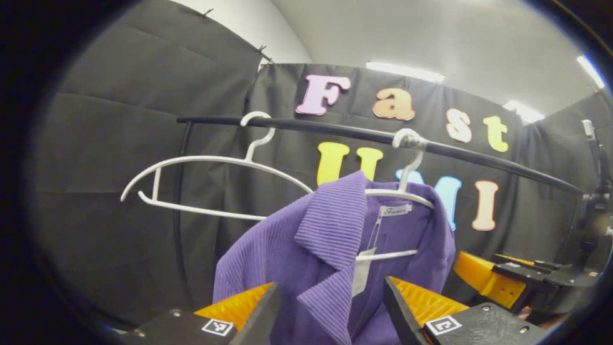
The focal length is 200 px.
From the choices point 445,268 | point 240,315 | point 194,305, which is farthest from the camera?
point 194,305

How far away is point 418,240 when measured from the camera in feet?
0.906

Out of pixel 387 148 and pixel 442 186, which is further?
pixel 387 148

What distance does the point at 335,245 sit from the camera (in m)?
0.188

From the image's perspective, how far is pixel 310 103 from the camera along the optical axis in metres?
1.206

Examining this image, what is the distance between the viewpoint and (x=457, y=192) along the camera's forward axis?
85.4 cm

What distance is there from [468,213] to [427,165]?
1.323 feet

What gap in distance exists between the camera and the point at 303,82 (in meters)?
1.263

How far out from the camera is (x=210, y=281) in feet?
3.263

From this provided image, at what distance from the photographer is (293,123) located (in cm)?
33.0

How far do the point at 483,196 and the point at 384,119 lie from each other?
2.618ft

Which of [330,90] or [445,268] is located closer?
[445,268]

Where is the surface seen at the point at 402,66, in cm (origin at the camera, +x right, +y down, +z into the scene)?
(164.0, -218.6, 278.5)

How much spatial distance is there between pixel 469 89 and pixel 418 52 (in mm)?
1311

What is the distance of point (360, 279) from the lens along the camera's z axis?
10.39 inches

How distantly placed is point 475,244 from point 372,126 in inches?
39.83

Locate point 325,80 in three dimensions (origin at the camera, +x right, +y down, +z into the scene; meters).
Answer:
(0.112, -0.709, 1.215)

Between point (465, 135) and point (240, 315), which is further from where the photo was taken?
point (465, 135)

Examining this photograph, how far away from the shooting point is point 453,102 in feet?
3.269

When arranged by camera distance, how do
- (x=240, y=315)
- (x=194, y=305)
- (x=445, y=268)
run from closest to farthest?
1. (x=240, y=315)
2. (x=445, y=268)
3. (x=194, y=305)

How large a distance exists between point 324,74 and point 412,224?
1.313 m

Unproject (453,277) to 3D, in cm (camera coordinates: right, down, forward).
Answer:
(83.4, 68.9, 76.2)

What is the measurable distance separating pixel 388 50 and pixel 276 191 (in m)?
3.154
